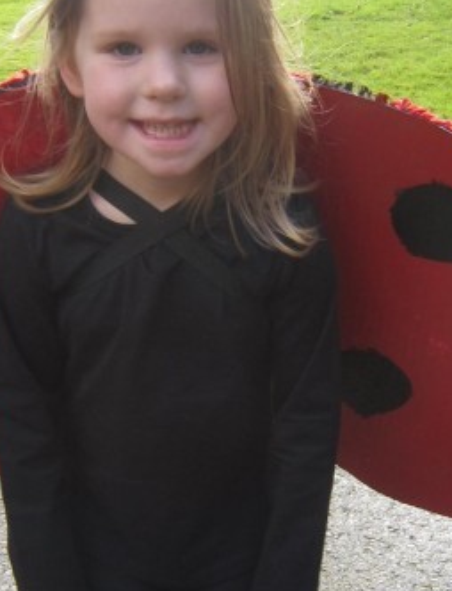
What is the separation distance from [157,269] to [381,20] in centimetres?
1468

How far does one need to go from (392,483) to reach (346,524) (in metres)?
1.61

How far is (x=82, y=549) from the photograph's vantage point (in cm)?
201

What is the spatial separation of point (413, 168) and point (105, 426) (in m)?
0.64

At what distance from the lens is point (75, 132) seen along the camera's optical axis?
1899 mm

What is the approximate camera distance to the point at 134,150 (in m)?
1.76

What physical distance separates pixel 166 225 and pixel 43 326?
253 millimetres

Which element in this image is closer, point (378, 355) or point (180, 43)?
point (180, 43)

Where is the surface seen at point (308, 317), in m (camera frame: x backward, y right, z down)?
(-1.84, 0.13, 0.03)

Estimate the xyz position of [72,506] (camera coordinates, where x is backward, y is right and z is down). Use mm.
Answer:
(-2005, -261, 357)

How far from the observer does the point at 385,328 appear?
2092 millimetres

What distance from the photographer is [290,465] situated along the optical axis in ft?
6.12

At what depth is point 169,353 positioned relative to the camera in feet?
6.00

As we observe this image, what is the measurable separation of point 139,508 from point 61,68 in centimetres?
71

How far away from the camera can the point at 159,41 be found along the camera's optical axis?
1719mm

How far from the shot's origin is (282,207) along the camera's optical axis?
1.85 m

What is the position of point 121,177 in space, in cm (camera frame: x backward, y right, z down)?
(-187, -16, -18)

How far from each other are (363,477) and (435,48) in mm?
11914

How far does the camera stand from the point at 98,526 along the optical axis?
198 centimetres
